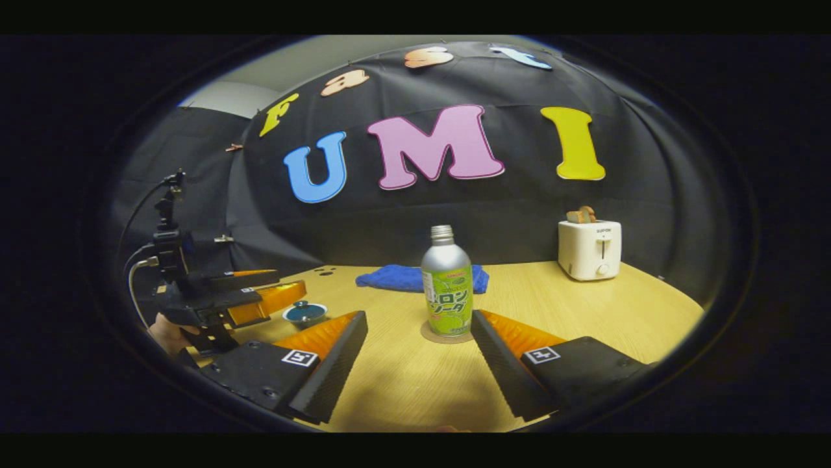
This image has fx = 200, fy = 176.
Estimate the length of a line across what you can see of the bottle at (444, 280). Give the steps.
True size ≈ 6.7 cm
Edges: (423, 283), (472, 278)
Size in pixels = sqrt((472 - 423)^2 + (283 - 278)^2) = 49 px
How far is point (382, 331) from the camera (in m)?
0.300
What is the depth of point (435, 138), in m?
0.464
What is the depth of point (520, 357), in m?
0.072
